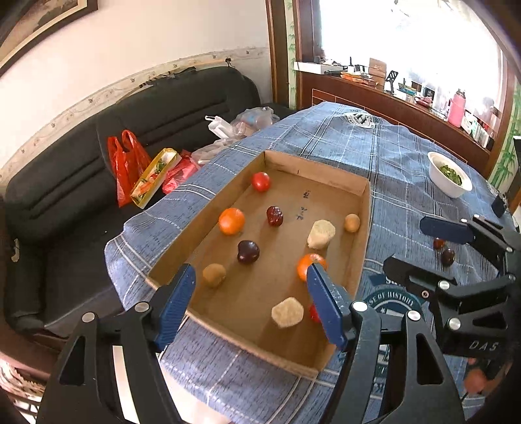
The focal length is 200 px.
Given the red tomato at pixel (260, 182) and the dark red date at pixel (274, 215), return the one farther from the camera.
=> The red tomato
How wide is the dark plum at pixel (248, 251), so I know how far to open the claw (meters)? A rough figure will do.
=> 0.03 meters
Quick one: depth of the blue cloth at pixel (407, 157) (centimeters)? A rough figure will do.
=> 40 centimeters
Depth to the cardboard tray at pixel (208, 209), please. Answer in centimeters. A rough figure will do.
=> 27 centimeters
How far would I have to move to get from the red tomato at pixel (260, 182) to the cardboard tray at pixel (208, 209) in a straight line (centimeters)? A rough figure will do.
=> 10 centimeters
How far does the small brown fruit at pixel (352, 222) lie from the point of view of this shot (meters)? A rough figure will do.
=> 0.26 meters
